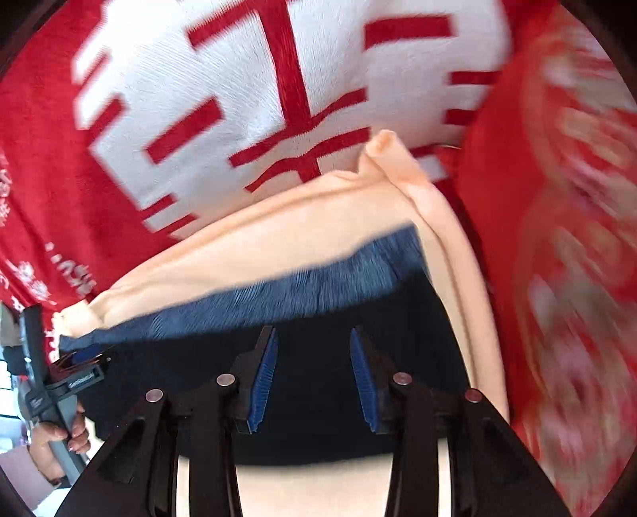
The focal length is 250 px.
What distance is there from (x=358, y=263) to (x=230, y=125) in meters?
0.13

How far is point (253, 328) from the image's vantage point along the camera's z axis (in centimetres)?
18.6

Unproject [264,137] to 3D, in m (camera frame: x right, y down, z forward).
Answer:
(-0.034, -0.091, 0.150)

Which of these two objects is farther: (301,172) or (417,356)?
(301,172)

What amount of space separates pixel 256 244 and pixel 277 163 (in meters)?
0.07

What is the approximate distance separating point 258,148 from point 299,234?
77 millimetres

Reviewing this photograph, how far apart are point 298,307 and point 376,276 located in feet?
0.20

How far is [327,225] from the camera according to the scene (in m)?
0.19

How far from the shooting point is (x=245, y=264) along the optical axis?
0.21 meters

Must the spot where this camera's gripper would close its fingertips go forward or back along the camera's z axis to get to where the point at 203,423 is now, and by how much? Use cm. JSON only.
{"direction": "back", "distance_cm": 7.3}

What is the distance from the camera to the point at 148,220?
0.20 m

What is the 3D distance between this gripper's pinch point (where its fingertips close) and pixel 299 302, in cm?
5.5

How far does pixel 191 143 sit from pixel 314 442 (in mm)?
222

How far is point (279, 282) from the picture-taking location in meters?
0.19

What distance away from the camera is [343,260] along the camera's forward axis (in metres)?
0.18

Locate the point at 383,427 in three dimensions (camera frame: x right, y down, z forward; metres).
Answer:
(0.023, 0.052, 0.065)

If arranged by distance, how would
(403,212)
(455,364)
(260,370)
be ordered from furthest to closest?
(403,212), (455,364), (260,370)

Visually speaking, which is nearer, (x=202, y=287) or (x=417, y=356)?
(x=417, y=356)

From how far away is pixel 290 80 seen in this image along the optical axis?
0.374 ft

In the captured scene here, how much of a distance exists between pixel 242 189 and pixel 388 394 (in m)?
0.18

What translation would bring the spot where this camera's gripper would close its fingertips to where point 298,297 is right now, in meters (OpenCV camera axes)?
(-0.012, -0.015, 0.054)

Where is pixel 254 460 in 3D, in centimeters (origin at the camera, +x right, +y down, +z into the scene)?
(-4.5, 14.5, 14.0)

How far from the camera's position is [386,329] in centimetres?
15.3

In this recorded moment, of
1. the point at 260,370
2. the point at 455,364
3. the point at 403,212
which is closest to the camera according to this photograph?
the point at 260,370

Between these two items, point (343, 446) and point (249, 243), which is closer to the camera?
point (343, 446)

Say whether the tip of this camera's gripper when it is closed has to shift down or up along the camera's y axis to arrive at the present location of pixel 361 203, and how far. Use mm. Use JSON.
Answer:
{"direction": "up", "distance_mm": 88}

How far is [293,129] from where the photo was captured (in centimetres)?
14.8
